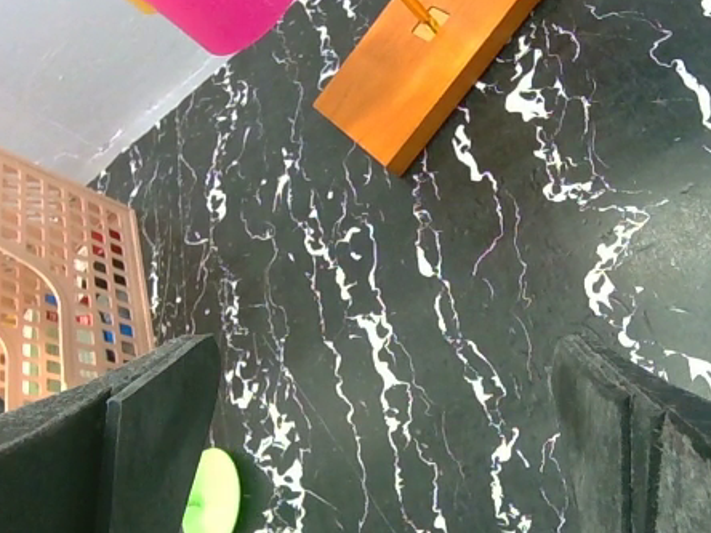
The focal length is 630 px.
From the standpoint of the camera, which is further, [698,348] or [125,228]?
[125,228]

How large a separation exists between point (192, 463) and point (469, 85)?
38.3cm

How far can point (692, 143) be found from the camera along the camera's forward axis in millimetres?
338

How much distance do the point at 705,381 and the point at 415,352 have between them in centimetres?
17.7

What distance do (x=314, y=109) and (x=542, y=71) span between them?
220 millimetres

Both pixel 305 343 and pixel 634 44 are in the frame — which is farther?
pixel 305 343

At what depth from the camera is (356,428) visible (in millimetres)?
421

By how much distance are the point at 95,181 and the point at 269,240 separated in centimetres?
36.7

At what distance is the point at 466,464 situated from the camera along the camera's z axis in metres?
0.361

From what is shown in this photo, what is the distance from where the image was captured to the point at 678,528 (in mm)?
79

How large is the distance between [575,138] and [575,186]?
0.034 meters

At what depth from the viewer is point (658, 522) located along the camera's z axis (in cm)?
8.6

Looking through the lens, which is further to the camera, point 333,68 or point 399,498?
point 333,68

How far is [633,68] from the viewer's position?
0.378 m

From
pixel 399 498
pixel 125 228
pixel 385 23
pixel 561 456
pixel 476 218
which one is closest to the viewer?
pixel 561 456

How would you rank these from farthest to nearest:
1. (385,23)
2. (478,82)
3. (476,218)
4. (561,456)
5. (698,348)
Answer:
(385,23)
(478,82)
(476,218)
(561,456)
(698,348)

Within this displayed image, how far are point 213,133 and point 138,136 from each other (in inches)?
6.02

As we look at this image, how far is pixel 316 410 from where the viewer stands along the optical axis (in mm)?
448

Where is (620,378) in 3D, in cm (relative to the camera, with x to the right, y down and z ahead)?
(4.6, 2.0, 10.6)

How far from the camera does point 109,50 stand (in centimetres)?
70.6

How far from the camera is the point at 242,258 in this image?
561mm

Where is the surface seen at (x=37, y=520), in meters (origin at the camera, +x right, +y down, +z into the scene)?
(-0.039, 0.031, 0.079)

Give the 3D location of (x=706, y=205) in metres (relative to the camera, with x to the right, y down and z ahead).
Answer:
(0.188, -0.033, 0.321)
